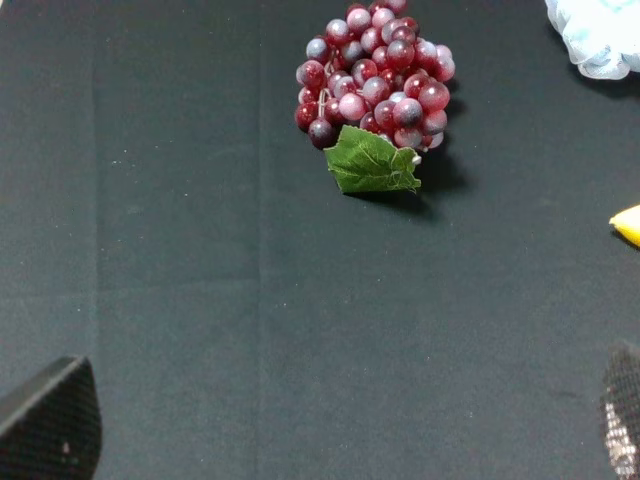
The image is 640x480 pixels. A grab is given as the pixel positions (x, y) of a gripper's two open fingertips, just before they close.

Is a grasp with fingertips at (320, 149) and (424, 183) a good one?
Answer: Yes

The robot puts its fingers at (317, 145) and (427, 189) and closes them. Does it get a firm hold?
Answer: Yes

